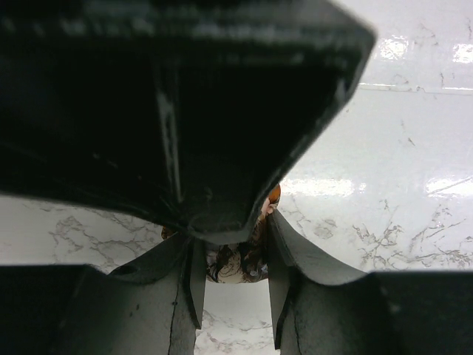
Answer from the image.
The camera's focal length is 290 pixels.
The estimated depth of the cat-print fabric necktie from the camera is 13 centimeters.
